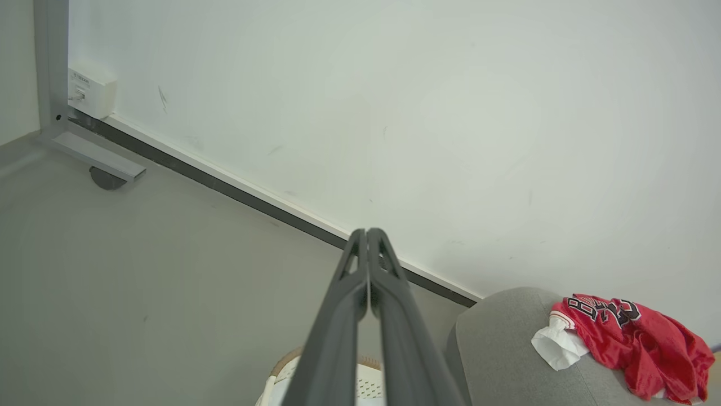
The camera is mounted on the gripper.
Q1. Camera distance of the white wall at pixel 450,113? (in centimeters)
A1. Approx. 60.6 centimeters.

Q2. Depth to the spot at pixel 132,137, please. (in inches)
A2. Approx. 25.4 inches.

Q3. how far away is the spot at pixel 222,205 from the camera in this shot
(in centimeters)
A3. Approx. 71.6 centimeters.

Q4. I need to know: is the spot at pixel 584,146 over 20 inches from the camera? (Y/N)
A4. Y.

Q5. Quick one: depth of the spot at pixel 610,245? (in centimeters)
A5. Approx. 80.1 centimeters.

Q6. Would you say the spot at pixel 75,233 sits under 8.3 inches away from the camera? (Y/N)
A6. N.

